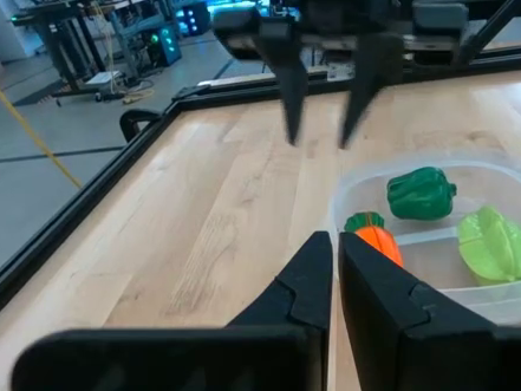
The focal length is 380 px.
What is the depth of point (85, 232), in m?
0.432
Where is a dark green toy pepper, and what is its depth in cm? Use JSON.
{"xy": [421, 191], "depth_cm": 33.1}
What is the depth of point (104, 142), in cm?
264.2
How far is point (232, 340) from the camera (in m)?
0.036
